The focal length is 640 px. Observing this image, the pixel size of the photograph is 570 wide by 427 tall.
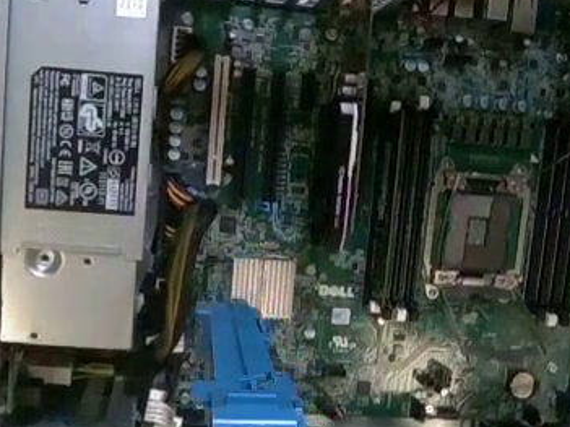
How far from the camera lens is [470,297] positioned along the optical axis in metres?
0.493

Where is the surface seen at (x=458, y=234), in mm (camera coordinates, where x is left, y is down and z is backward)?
(-125, 16, -485)

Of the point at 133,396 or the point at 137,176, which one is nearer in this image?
the point at 137,176

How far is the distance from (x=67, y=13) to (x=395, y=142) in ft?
0.811

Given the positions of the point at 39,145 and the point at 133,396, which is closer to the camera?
the point at 39,145

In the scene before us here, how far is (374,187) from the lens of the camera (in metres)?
0.469

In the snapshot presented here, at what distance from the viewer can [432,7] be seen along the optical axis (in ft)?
1.504

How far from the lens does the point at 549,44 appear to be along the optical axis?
494 millimetres

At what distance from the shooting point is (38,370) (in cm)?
34.9

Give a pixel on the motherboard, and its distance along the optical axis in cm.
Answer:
(414, 226), 47.4 cm

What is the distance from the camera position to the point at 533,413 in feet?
1.668

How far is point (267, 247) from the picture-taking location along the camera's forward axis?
0.458m

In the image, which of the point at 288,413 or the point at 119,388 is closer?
the point at 288,413

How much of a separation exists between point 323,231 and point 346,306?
87 millimetres

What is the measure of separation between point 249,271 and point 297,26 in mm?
174

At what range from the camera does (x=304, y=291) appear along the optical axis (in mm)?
466

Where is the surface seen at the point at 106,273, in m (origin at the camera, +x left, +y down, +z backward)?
(0.084, 0.028, -0.293)

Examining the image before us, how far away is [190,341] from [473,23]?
0.296 metres
